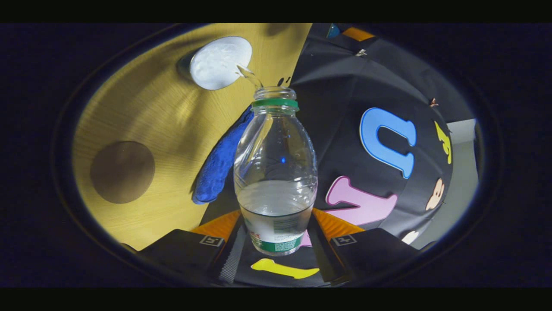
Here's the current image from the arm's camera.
**What depth does the camera see the spot at (312,185) at?**
91 millimetres

**how far apart the spot at (336,245) and the spot at (312,185)**
51 millimetres

**How far away does the spot at (336,245) sit from the point where this was shot?**
63 millimetres

**What depth does the camera see the spot at (312,198) at?**
95 millimetres

**From this vantage point, how far off is the spot at (304,214)?**
95 millimetres

**The spot at (249,199) — depth?**
89 millimetres

**Does the spot at (290,242) lie beyond 240 millimetres of the camera? Reply YES or NO.**
NO

